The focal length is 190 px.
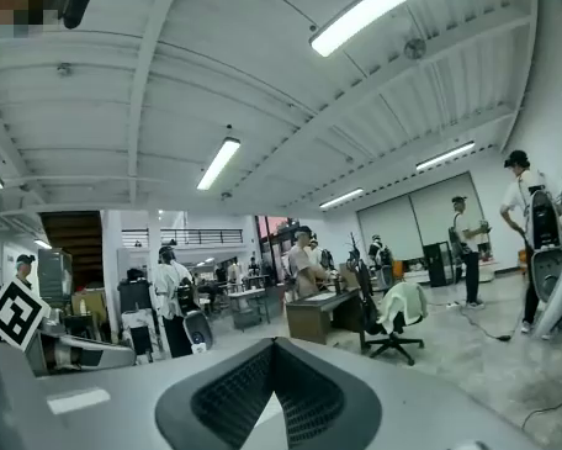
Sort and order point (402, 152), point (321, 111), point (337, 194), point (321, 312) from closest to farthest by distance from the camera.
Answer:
point (321, 312) < point (321, 111) < point (402, 152) < point (337, 194)

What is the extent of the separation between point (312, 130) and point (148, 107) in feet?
6.267

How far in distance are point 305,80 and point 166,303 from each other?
112.01 inches

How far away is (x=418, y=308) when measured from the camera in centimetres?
126.4

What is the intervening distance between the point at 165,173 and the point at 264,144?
1658 millimetres

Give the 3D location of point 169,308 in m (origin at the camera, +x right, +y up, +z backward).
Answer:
(-1.275, -0.927, -1.796)

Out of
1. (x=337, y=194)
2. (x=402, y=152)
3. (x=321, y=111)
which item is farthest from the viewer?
(x=337, y=194)

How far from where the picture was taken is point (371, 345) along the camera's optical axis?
183.1cm

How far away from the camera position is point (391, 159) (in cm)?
327.7

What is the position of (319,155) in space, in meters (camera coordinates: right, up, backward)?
(0.677, 1.220, -3.198)

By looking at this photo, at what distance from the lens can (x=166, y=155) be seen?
7.861 ft

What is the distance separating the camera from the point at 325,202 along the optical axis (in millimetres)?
4732

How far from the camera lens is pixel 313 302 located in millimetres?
1726

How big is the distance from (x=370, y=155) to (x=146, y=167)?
3.876 m

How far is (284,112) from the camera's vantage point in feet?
7.016

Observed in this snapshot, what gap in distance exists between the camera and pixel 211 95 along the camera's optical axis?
5.572 ft

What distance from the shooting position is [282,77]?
164.5 centimetres

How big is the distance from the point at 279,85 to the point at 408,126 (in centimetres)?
218.0

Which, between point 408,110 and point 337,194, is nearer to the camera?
point 408,110

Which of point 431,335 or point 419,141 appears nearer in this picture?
point 431,335

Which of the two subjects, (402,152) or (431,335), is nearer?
(431,335)

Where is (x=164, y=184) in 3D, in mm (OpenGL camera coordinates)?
(-2083, 773, -3043)

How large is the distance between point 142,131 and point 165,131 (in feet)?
0.937
